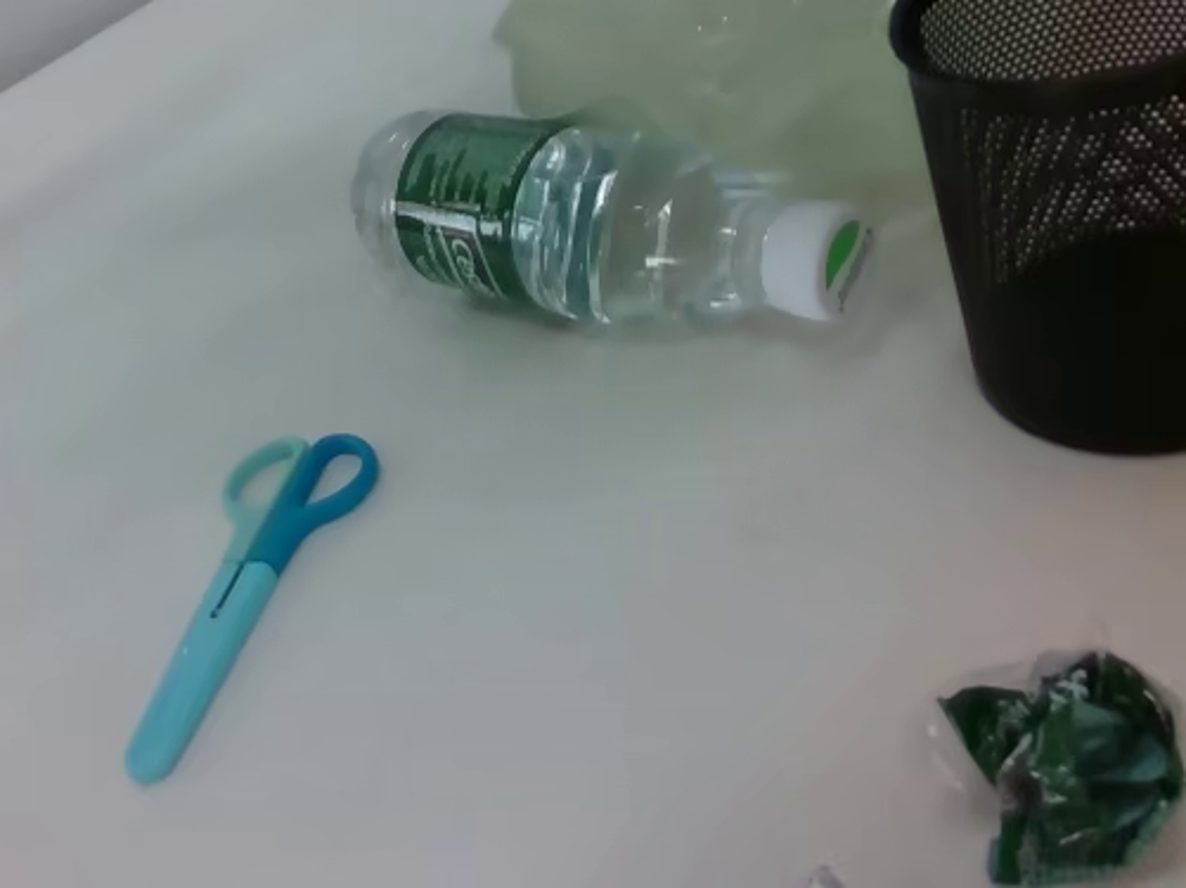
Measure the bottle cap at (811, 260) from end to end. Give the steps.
Actual size ~ 3.1 cm
Edges: (794, 314), (831, 202)
Size in the image = sqrt((831 - 794)**2 + (314 - 202)**2) = 118 px
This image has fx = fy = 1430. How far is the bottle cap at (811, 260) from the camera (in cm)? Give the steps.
Distance = focal length * actual size / size in the image = 1430 * 3.1 / 118 = 37.6 cm
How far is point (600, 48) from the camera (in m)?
0.527
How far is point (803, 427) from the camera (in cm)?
38.3
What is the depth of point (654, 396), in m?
0.416
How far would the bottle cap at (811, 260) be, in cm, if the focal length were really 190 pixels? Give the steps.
Distance = focal length * actual size / size in the image = 190 * 3.1 / 118 = 5.0 cm
